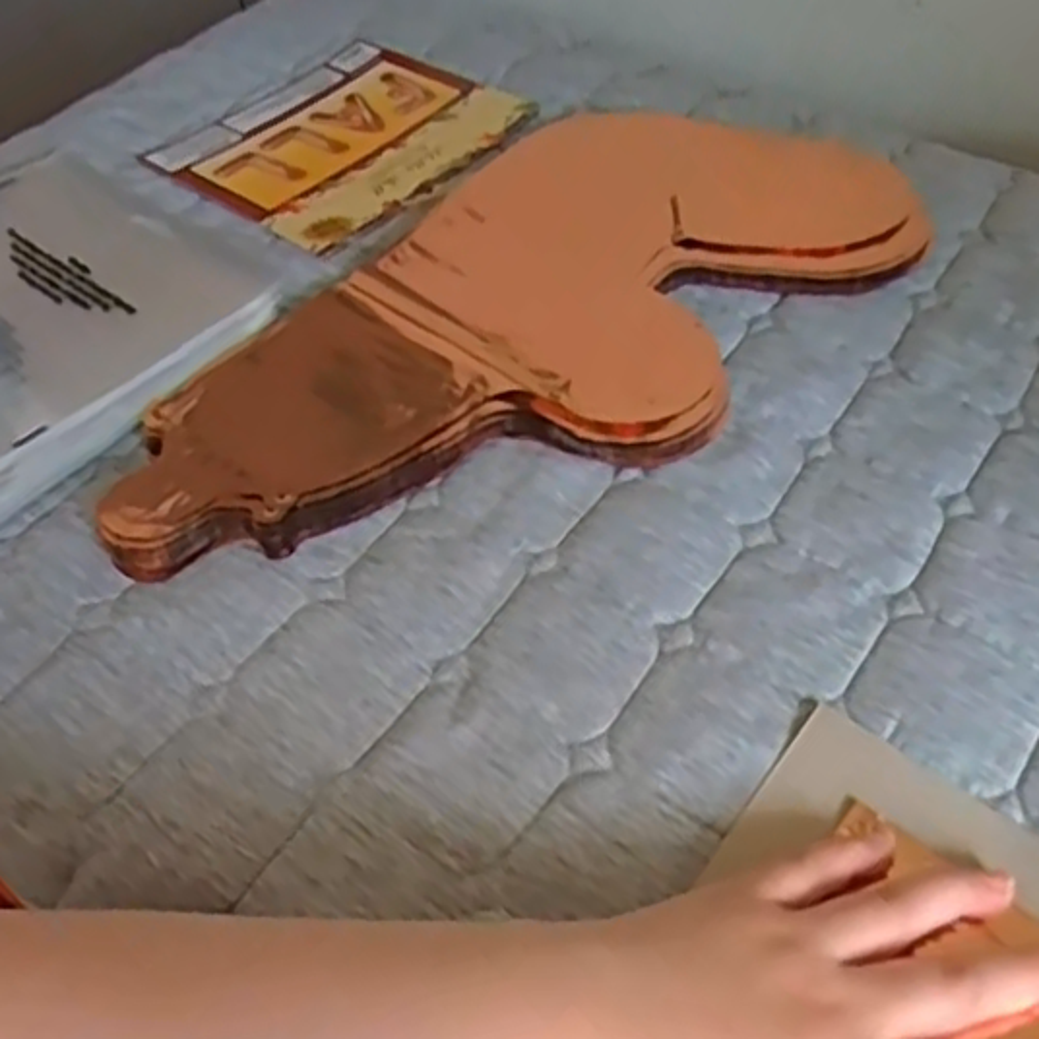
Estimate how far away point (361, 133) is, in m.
0.694
